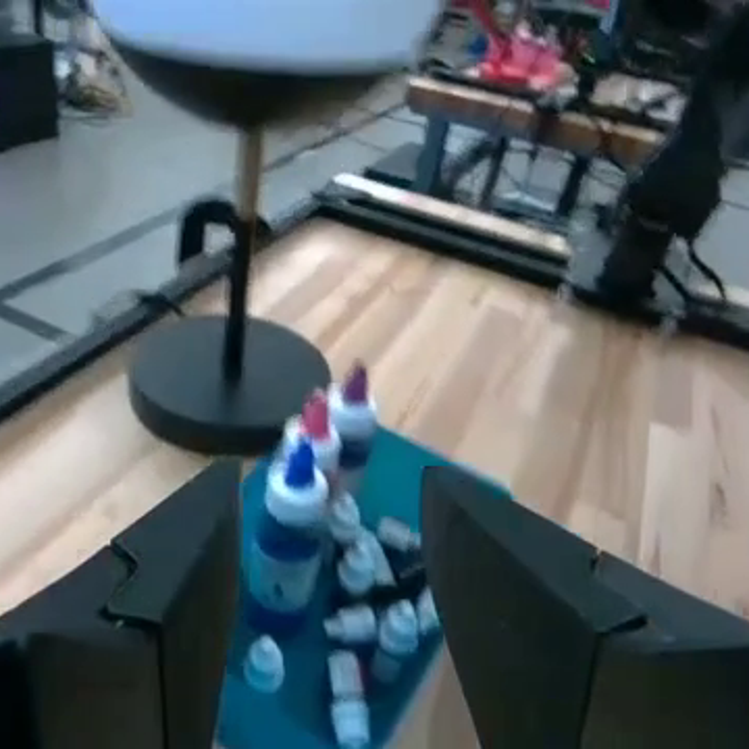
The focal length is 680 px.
> Work out how far the gripper fingertips are from the white cap @ (x=265, y=664).
Approximately 21.3 centimeters.
